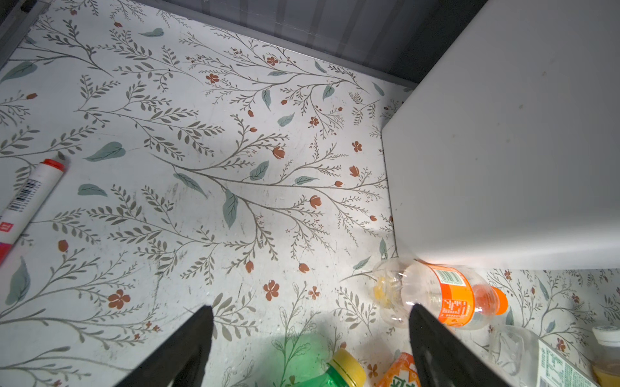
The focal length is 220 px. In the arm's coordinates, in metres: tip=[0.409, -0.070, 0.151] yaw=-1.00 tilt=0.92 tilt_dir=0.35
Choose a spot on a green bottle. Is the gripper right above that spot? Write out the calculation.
Green bottle: at (345, 374)
Where the gripper would land: (269, 308)
Gap right in the picture ≈ 0.060 m
Gap up in the picture ≈ -0.046 m
Picture right, in the arm's axes = (cos(yaw), sin(yaw)) = (cos(-1.00), sin(-1.00)) = (0.540, -0.841)
Picture up, in the arm's axes = (-sin(yaw), cos(yaw)) = (0.841, 0.540)
Move = gap right × picture right + gap up × picture up = 0.060 × (0.540, -0.841) + (-0.046) × (0.841, 0.540) = (-0.006, -0.075) m
Target = tip + move = (0.409, -0.070) + (-0.006, -0.075) = (0.403, -0.145) m
Length of the move = √((-0.006)² + (-0.075)²) = 0.075 m
Lined up (within 0.02 m)? 0.075 ≥ 0.02, so no
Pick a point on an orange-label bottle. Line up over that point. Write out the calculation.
Orange-label bottle: at (457, 293)
Where the gripper would land: (269, 308)
Gap right in the picture ≈ 0.174 m
Gap up in the picture ≈ 0.010 m
Picture right, in the arm's axes = (cos(yaw), sin(yaw)) = (cos(-1.00), sin(-1.00)) = (0.540, -0.841)
Picture up, in the arm's axes = (-sin(yaw), cos(yaw)) = (0.841, 0.540)
Move = gap right × picture right + gap up × picture up = 0.174 × (0.540, -0.841) + 0.010 × (0.841, 0.540) = (0.102, -0.141) m
Target = tip + move = (0.409, -0.070) + (0.102, -0.141) = (0.511, -0.211) m
Length of the move = √(0.102² + (-0.141)²) = 0.174 m
Lined up before the move (within 0.02 m)? 0.174 ≥ 0.02, so no
